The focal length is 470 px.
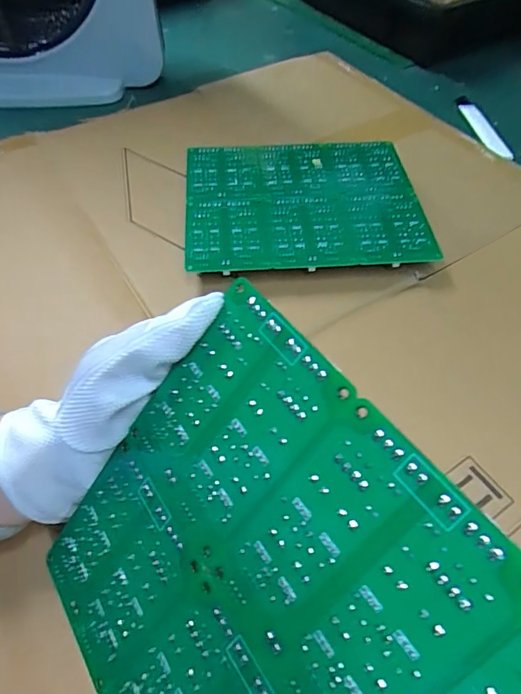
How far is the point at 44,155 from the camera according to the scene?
49.7 cm

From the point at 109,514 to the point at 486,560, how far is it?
155 mm

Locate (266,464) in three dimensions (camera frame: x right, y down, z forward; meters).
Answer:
(0.002, 0.042, 0.167)

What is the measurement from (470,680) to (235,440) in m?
0.098

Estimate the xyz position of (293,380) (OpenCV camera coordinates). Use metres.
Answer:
(0.012, 0.012, 0.166)

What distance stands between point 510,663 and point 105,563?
161mm

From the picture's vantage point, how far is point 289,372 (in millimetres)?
168

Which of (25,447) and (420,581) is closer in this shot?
(420,581)

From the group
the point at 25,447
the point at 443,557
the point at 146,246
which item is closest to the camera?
the point at 443,557

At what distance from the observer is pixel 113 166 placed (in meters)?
0.493

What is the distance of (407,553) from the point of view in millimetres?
135

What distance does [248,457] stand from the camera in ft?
0.562

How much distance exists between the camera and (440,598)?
129 millimetres

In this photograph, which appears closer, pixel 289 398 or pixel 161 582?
pixel 289 398

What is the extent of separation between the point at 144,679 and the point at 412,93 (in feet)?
2.263

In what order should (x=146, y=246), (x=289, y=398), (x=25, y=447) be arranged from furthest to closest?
(x=146, y=246)
(x=25, y=447)
(x=289, y=398)

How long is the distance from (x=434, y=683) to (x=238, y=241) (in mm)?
332

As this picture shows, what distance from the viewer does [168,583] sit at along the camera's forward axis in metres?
0.185

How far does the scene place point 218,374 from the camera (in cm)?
18.5

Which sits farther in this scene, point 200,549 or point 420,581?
point 200,549

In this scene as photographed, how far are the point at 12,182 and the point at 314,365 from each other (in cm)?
45.6

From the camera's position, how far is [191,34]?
0.760 m

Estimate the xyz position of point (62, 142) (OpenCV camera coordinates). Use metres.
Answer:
(-0.215, -0.222, 0.510)
